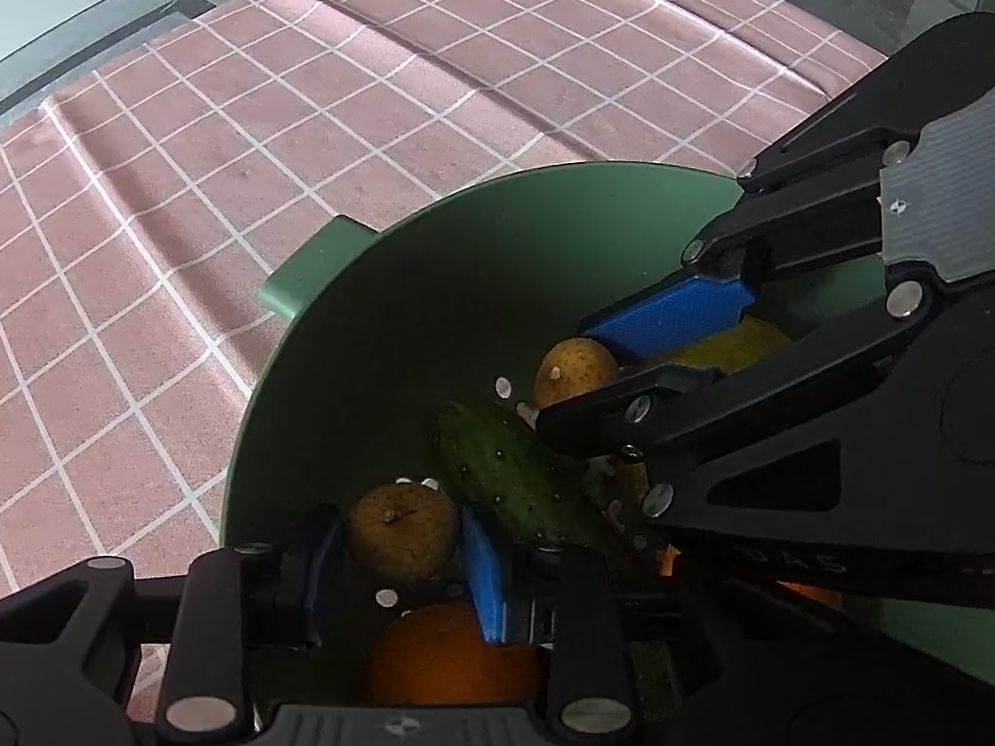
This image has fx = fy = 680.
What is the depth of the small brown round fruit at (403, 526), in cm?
15.8
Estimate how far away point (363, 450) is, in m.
0.185
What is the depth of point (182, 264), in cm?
27.9
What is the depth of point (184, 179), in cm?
30.9
